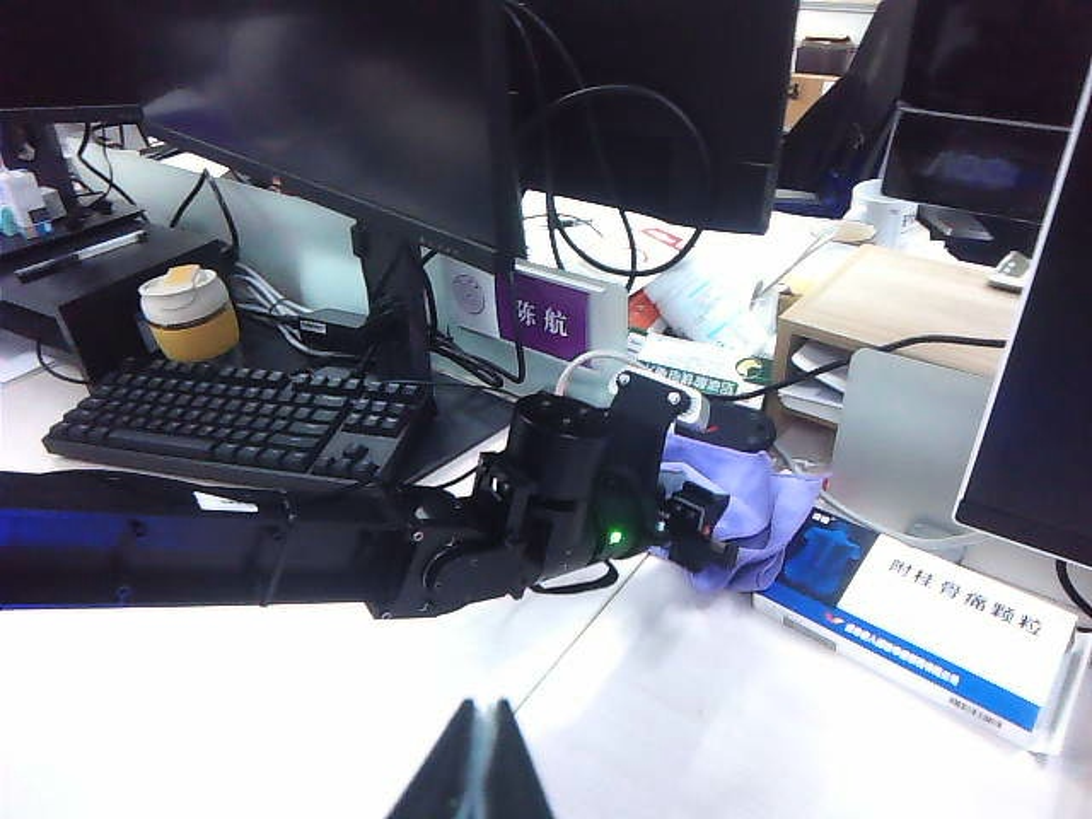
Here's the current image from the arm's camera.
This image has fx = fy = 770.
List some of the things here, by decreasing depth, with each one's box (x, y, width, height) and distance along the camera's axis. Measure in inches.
1. white mug: [845, 179, 73, 70]; 38.9 in
2. yellow white cup: [138, 264, 101, 98]; 31.6 in
3. purple name plate: [495, 271, 95, 89]; 28.8 in
4. black keyboard: [44, 360, 391, 131]; 28.7 in
5. black computer monitor: [510, 0, 289, 232]; 24.6 in
6. black computer monitor: [884, 0, 208, 225]; 23.5 in
7. cardboard box: [752, 508, 340, 246]; 19.6 in
8. black computer monitor: [956, 78, 136, 490]; 14.7 in

